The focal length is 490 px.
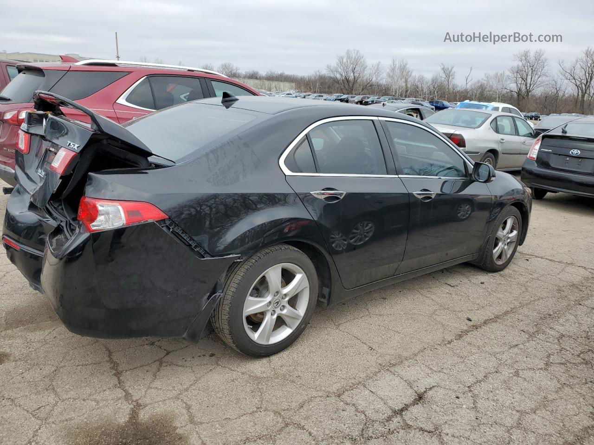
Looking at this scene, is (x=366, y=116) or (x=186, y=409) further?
(x=366, y=116)

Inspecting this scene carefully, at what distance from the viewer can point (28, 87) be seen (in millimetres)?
5535

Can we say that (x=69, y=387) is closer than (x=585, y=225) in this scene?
Yes

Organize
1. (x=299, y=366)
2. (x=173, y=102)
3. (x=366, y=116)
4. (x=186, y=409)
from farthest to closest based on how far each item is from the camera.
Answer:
(x=173, y=102) → (x=366, y=116) → (x=299, y=366) → (x=186, y=409)

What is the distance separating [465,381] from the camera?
299cm

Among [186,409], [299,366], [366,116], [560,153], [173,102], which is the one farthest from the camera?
[560,153]

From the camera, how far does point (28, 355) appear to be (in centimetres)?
299

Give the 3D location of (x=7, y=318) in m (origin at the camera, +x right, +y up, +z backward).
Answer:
(-2.04, -0.67, -3.42)

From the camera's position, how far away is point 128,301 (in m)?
2.51

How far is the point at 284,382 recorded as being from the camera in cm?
288

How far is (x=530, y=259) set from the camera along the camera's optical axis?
5465 millimetres

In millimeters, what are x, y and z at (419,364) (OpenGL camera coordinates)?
(793, -923, -3156)

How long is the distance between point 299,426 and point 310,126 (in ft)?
6.04

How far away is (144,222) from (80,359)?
115 cm

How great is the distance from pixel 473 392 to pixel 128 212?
2.21 m

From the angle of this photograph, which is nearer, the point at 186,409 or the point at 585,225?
the point at 186,409

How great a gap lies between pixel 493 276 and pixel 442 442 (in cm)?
275

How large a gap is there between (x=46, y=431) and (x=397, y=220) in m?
2.54

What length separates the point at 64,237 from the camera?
8.53ft

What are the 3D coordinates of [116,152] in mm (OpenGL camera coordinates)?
(-962, 373, -2598)

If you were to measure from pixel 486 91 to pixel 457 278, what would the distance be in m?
77.5

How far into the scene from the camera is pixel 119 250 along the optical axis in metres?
2.42

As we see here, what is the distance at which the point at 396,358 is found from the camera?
3223mm
